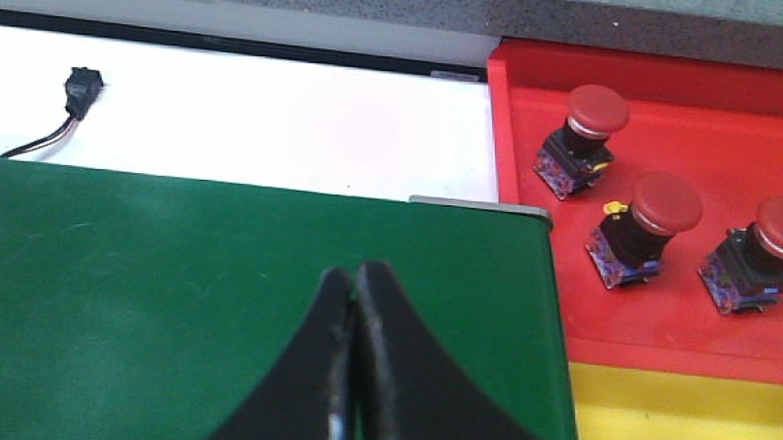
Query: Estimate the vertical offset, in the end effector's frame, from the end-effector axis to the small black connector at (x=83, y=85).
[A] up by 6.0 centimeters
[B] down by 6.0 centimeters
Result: [B]
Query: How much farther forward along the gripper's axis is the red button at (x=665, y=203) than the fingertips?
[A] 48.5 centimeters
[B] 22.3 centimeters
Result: [B]
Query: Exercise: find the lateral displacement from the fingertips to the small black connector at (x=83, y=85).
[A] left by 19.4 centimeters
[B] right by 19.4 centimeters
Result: [A]
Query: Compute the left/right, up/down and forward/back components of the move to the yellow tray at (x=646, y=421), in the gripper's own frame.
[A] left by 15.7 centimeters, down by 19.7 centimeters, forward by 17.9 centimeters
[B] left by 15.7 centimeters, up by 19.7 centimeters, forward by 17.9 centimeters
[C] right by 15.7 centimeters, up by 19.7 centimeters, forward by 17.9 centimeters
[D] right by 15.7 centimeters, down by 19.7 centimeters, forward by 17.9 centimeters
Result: [D]
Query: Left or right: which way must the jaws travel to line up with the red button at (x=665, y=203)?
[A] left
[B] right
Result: [B]
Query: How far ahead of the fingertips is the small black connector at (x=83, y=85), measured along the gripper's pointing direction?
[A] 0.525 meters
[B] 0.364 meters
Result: [B]
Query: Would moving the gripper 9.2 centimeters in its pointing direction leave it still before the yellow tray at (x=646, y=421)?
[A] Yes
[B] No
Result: [A]
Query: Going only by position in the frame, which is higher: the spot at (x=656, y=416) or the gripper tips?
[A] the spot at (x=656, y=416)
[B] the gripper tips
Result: [B]
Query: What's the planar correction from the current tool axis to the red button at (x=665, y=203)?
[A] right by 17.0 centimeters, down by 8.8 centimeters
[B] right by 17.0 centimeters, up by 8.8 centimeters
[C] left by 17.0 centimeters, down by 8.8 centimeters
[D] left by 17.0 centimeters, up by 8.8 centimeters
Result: [A]
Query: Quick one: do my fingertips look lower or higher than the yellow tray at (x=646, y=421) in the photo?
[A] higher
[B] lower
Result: [A]
